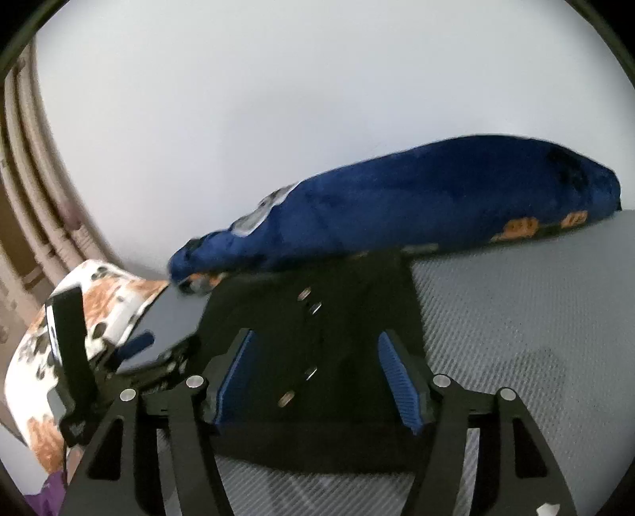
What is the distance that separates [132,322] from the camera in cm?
42.5

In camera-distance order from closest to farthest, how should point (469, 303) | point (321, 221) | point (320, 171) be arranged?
point (469, 303) → point (321, 221) → point (320, 171)

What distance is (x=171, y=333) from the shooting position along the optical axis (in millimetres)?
374

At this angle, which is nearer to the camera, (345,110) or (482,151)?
(482,151)

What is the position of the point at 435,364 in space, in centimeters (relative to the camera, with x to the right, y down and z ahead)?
(10.5, 8.4, 18.4)

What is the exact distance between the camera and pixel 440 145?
24.8 cm

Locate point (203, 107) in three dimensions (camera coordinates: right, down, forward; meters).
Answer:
(-0.189, -0.273, 0.314)

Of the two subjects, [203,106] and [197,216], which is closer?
[203,106]

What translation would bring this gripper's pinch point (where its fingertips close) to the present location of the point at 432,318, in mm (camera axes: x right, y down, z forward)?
(116, 13, 93)

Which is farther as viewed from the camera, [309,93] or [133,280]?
[133,280]

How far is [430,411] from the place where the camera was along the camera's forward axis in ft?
0.202

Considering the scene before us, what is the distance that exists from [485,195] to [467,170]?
0.036m

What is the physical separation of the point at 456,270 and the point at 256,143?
343 millimetres

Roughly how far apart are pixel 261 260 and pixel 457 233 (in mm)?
271

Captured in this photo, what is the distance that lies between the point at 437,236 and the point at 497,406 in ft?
0.779

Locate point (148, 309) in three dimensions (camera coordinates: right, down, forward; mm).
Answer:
(-399, 97, 475)

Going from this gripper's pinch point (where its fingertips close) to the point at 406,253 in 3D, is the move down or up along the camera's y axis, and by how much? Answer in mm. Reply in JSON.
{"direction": "up", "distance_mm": 55}

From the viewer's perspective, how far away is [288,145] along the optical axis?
0.340 meters

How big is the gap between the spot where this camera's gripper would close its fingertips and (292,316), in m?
0.128

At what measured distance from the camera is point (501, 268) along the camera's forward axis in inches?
8.72

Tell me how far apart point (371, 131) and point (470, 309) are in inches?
10.30

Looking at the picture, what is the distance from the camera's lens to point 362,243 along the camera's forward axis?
0.958ft

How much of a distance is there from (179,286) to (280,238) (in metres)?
0.271

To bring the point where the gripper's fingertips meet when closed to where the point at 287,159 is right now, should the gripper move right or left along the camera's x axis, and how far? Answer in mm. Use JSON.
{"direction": "left", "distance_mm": 46}

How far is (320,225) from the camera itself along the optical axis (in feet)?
0.973

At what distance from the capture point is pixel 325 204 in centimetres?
29.2

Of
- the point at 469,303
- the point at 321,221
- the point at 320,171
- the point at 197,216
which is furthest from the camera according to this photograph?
the point at 197,216
